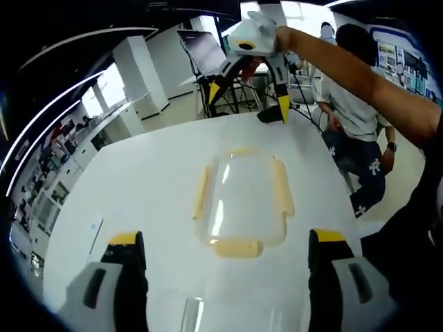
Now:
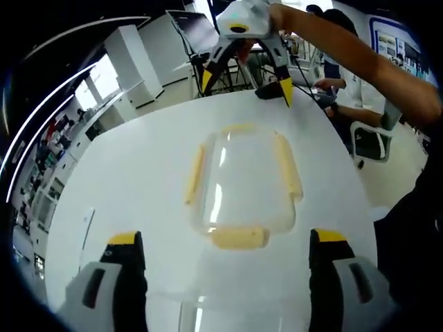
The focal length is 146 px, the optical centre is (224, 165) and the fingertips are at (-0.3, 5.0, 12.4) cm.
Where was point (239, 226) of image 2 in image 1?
[238, 239]
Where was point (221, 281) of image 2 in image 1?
[221, 285]
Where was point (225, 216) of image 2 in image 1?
[227, 230]
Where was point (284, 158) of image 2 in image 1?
[280, 181]
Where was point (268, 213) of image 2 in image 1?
[263, 229]
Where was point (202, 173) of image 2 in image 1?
[207, 192]
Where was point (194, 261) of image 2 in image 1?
[197, 267]
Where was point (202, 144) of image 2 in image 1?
[207, 167]
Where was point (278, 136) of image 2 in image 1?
[276, 160]
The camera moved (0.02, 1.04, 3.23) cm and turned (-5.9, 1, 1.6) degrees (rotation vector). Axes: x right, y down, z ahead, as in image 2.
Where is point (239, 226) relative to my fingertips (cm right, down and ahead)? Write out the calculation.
In image 1: (238, 239)
Lens distortion: small
Without the rotation = (238, 239) rotated by (5.9, -1, -1.6) degrees = (237, 221)
Parallax in y = 221 - 226 = -5 px, too small to triangulate
Depth by eye ~ 17.0 cm
Right of the camera ~ 1.8 cm
Down from the camera ~ 7.6 cm
From the fingertips = (right, down, depth) - fingertips = (1.8, 7.6, 17.0) - (-0.3, 5.0, 12.4) = (2.1, 2.6, 4.6) cm
If I closed now, would that point be between the fingertips? no
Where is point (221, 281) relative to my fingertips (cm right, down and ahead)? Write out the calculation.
In image 1: (221, 285)
Lens distortion: too large to triangulate
Depth by eye ~ 13.2 cm
Right of the camera ~ -0.5 cm
Down from the camera ~ 13.7 cm
From the fingertips = (right, down, depth) - fingertips = (-0.5, 13.7, 13.2) - (-0.3, 5.0, 12.4) = (-0.2, 8.7, 0.8) cm
If I closed now, would that point be between the fingertips? no
